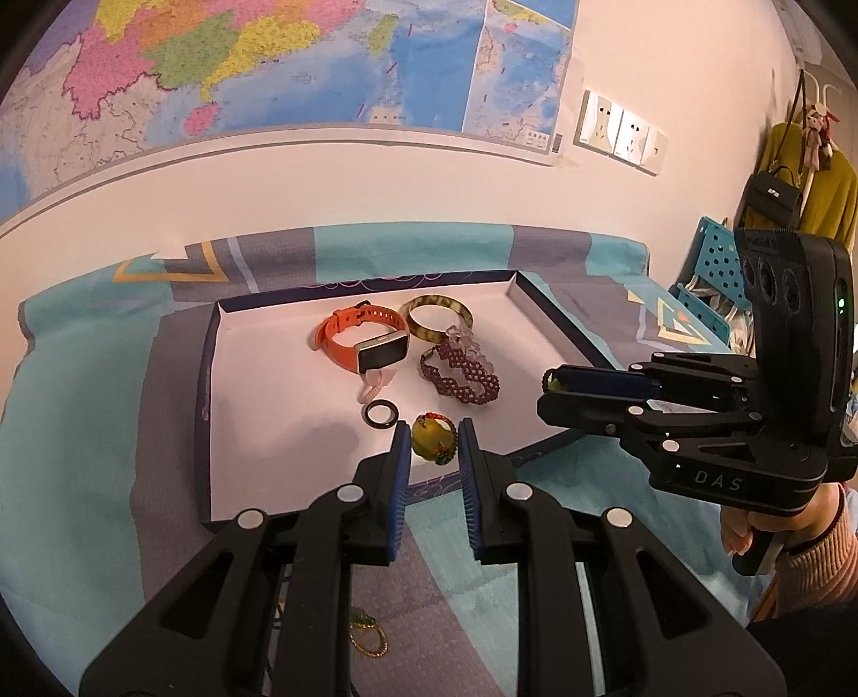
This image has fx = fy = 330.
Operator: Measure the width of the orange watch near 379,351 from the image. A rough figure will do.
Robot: The orange watch near 379,351 measures 0.07 m across.
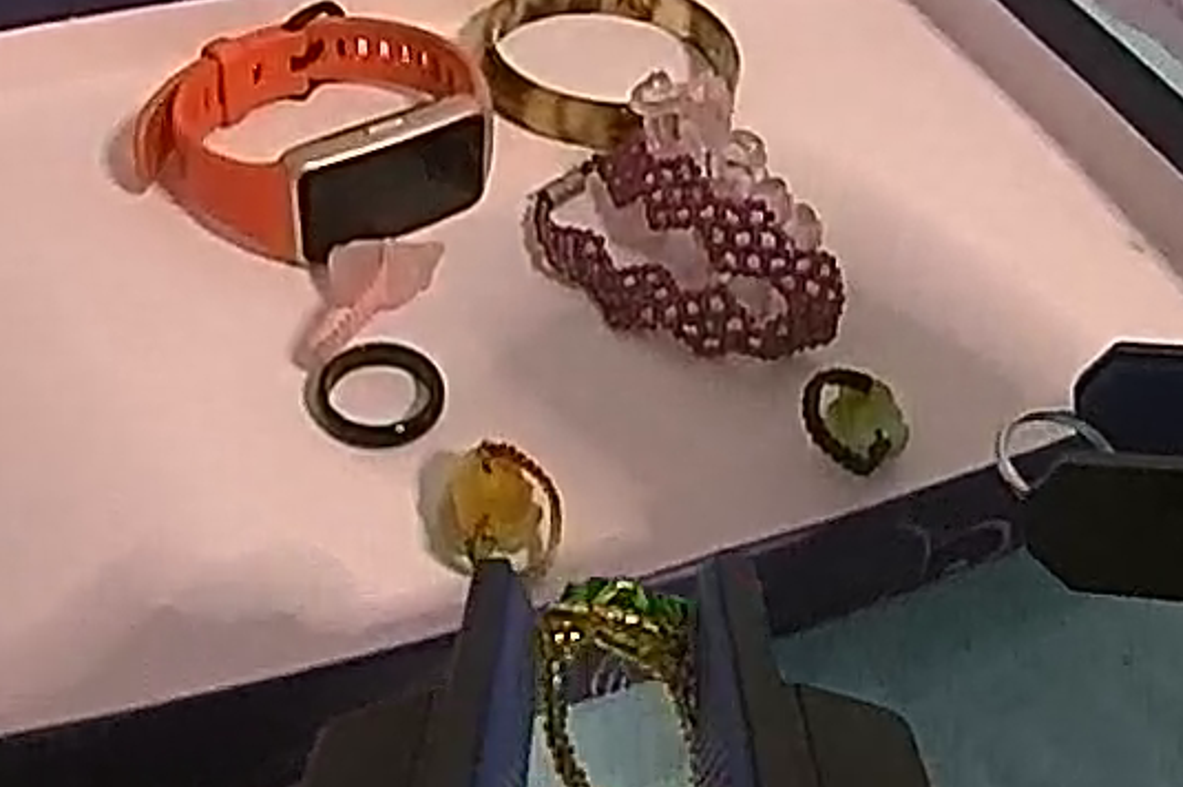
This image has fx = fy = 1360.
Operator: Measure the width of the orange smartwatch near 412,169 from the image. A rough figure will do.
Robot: The orange smartwatch near 412,169 measures 0.07 m across.
